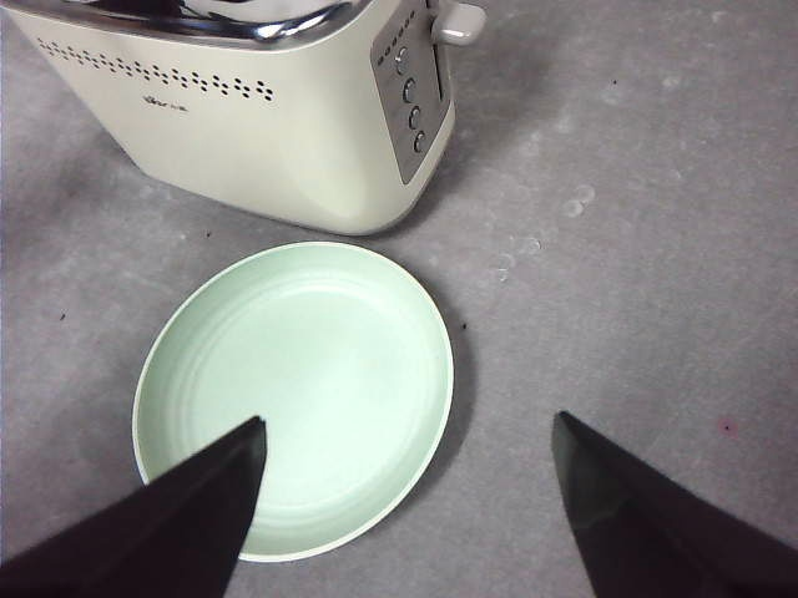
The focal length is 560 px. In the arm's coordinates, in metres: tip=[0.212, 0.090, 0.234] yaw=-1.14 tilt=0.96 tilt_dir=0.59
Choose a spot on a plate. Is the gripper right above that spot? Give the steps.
Plate: at (301, 388)
Where the gripper would land: (489, 566)
Offset right in the image ~ -0.113 m
Offset up in the image ~ 0.104 m
Image right, in the arm's axes = (cos(yaw), sin(yaw)) = (cos(-1.14), sin(-1.14)) = (0.418, -0.909)
Image up, in the arm's axes = (-sin(yaw), cos(yaw)) = (0.909, 0.418)
Move = offset right * image right + offset up * image up = -0.113 * (0.418, -0.909) + 0.104 * (0.909, 0.418) = (0.047, 0.146) m
Target = tip + move = (0.212, 0.090) + (0.047, 0.146) = (0.259, 0.236) m
Distance to move = sqrt(0.047**2 + 0.146**2) = 0.153 m
Lined up (within 0.02 m)? 0.153 >= 0.02, so no
